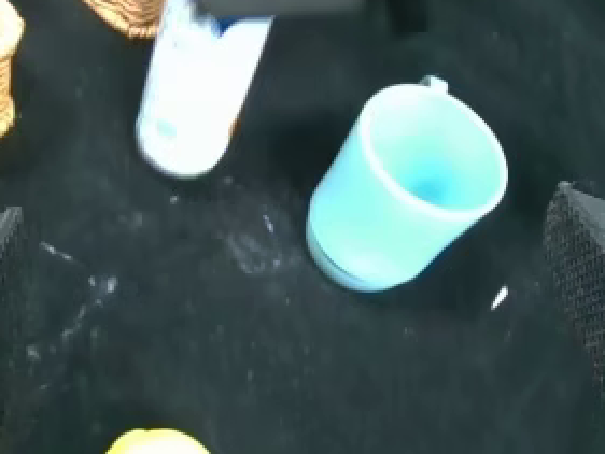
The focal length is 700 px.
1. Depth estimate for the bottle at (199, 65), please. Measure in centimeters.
31.8
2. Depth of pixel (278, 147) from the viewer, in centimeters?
43.8
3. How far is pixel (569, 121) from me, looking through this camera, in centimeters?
55.7
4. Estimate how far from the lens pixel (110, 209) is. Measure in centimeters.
36.9
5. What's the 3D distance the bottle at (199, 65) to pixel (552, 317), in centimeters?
26.8
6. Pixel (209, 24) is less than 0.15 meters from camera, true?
No.
